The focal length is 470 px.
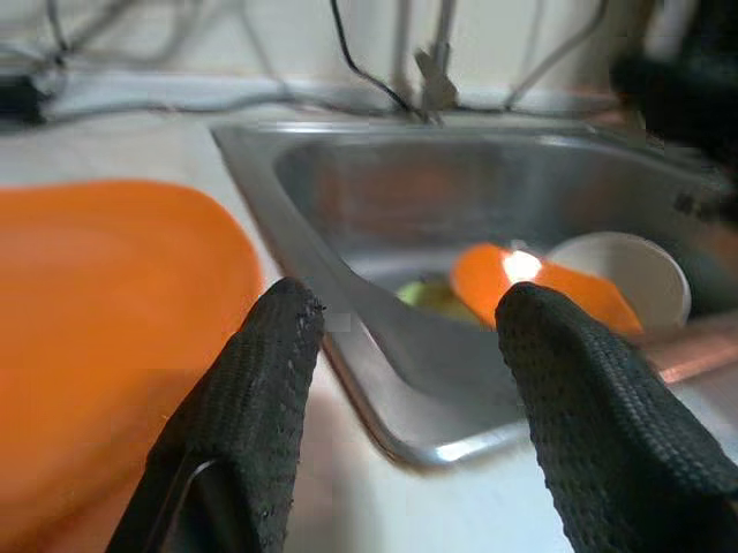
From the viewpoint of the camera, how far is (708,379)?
19.4cm

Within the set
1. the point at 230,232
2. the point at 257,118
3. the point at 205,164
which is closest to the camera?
the point at 230,232

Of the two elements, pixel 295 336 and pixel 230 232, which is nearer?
pixel 295 336

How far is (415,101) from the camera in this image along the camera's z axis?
582 millimetres

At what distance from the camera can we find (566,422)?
7.3 cm

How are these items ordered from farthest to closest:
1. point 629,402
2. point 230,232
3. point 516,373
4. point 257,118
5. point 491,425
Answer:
1. point 257,118
2. point 230,232
3. point 491,425
4. point 516,373
5. point 629,402

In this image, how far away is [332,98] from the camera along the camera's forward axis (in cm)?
56.5

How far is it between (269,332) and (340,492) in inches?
2.95

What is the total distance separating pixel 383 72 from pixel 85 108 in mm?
340

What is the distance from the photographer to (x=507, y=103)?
0.671 m

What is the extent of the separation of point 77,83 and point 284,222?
323 mm

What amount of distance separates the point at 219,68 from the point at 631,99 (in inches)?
23.44

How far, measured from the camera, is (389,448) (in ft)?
0.474

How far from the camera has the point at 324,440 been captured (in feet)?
0.483

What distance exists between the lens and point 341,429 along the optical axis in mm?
152

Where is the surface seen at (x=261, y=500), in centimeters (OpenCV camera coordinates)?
(-1.5, 3.0, 6.3)

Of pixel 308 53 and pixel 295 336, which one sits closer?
pixel 295 336

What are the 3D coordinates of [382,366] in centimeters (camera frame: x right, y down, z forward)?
(0.4, 3.3, 17.6)

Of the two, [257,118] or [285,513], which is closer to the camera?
[285,513]

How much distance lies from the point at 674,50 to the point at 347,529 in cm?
73.0

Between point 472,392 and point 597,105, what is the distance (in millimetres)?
742

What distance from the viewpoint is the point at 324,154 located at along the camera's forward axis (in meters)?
0.474

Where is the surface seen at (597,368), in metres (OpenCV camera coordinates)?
(0.034, 0.013, 0.068)
